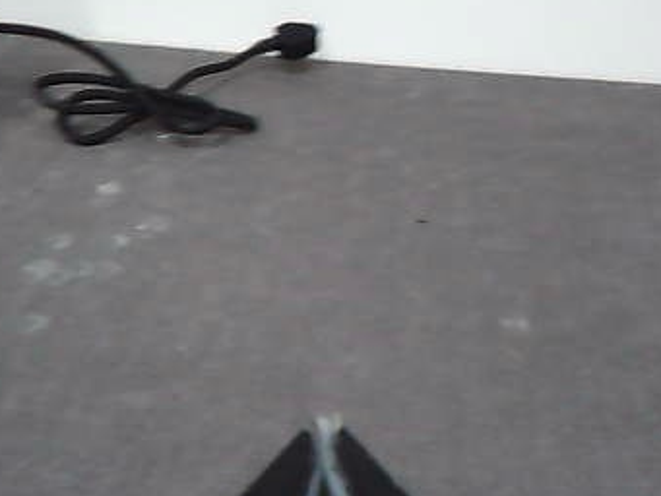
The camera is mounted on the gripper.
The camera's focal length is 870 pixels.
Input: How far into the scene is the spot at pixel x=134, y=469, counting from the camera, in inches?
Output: Close to 12.5 inches.
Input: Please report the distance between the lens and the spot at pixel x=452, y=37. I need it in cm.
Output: About 74.2 centimetres.
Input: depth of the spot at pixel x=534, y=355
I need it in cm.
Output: 40.0 centimetres or so.
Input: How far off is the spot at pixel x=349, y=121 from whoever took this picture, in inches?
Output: The depth is 25.1 inches.
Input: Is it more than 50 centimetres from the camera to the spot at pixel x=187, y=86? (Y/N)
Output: Y
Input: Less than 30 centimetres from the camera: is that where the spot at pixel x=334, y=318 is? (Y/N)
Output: N
